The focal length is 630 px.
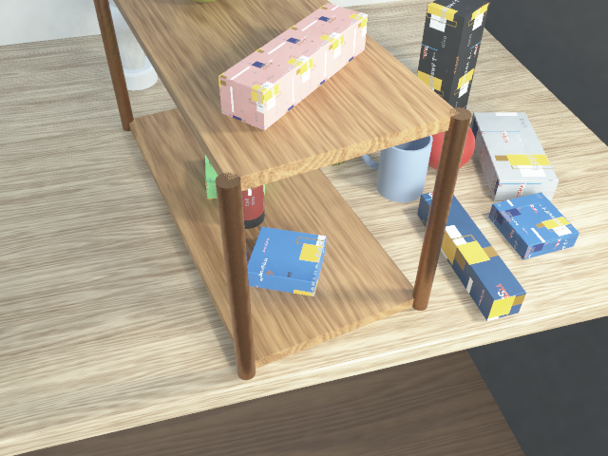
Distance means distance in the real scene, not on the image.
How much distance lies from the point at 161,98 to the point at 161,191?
0.258 m

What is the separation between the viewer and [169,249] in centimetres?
81.1

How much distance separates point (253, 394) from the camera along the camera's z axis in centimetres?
68.0

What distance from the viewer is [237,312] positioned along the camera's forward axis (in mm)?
591

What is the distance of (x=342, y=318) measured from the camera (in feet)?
2.341

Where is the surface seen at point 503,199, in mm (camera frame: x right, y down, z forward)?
(282, -40, 883)

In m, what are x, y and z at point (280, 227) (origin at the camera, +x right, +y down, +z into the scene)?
(-0.031, -0.001, 0.821)

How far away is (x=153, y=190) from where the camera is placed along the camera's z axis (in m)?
0.895

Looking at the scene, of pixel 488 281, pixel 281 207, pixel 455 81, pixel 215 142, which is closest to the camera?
pixel 215 142

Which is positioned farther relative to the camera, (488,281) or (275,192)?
(275,192)

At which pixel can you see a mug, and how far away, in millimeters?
(402, 170), 842 millimeters

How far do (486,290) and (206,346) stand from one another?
32.5 cm

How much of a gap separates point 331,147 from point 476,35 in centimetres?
51.4

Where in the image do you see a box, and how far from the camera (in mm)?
(476,262), 746 mm

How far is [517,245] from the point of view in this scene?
31.80 inches

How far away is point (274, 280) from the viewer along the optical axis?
731mm

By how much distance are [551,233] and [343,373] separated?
0.330 metres

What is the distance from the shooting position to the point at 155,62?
2.053ft

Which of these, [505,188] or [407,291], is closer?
[407,291]
